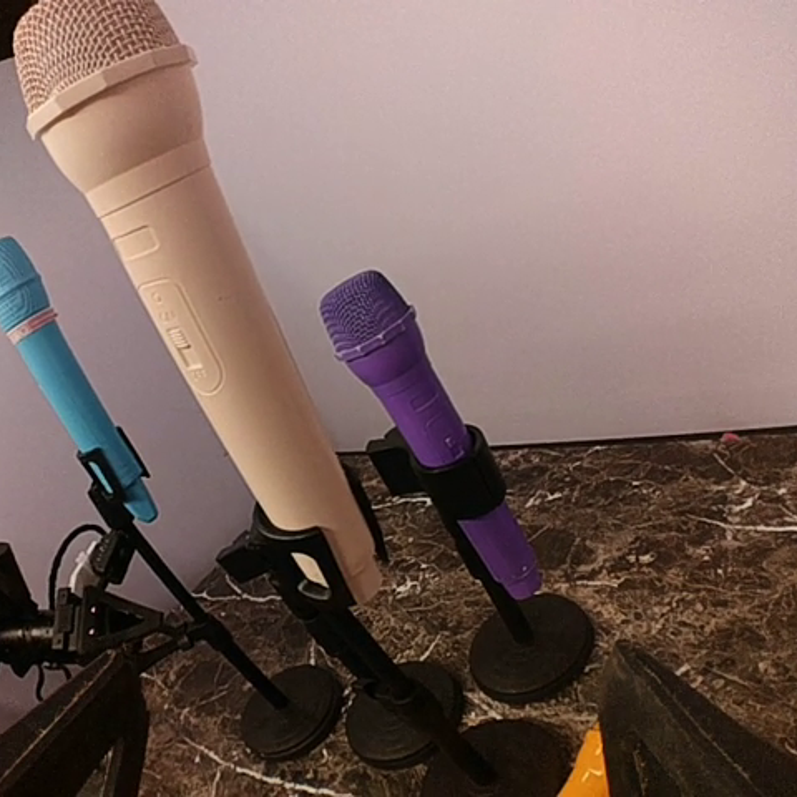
- How far is the purple microphone at (371, 322) beyond where the jaws currently end, along the gripper axis?
- 21.3 cm
- In gripper terms, how much left/right and up/down until the tool tip points at the blue microphone at (5, 273)?
- left 24.8 cm / up 2.5 cm
